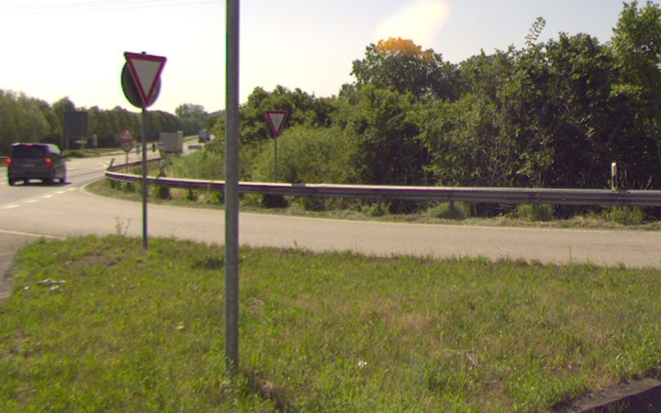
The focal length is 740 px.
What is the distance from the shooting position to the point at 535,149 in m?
22.5

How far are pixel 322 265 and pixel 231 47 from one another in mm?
5206

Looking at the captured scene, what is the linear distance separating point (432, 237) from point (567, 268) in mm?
4848

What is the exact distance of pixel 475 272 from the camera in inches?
330

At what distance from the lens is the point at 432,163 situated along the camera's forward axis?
27.9 meters

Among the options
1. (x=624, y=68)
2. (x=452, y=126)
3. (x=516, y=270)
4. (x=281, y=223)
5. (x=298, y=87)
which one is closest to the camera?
(x=516, y=270)

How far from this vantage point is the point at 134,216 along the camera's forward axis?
18783mm

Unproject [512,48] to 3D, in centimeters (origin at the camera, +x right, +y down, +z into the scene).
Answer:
(597, -501, 2363)

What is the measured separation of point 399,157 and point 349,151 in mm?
2161

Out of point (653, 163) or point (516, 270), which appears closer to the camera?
point (516, 270)

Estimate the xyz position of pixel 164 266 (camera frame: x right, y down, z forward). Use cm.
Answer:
(-199, 71, 972)

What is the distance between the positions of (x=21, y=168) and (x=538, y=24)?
25.7 meters

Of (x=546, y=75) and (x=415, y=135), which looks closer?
(x=546, y=75)

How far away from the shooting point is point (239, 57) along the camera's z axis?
14.4 feet

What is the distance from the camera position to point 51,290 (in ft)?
25.9

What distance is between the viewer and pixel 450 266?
8.86 m

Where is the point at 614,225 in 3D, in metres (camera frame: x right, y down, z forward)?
(5.81, 0.40, 14.59)

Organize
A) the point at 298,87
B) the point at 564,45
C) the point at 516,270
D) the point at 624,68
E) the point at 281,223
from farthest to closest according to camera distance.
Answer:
the point at 298,87 → the point at 564,45 → the point at 624,68 → the point at 281,223 → the point at 516,270

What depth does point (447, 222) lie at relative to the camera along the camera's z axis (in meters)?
16.2

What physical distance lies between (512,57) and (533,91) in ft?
9.41

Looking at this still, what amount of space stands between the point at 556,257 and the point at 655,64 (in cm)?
1497

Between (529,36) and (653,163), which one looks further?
(653,163)

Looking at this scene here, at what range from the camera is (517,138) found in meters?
23.4
